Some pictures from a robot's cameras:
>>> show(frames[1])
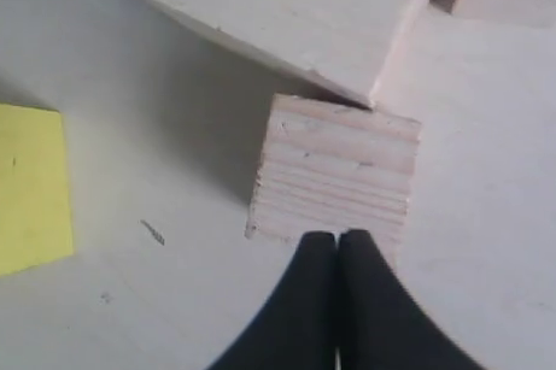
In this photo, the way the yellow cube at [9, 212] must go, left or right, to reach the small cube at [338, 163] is right.
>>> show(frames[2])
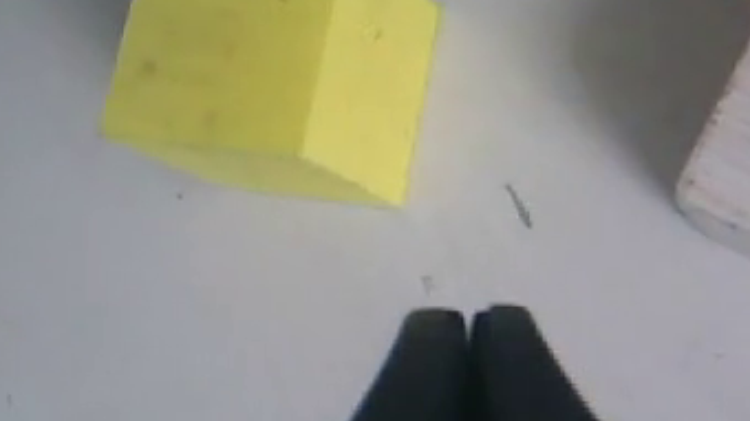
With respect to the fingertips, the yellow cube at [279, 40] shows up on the left side of the frame.
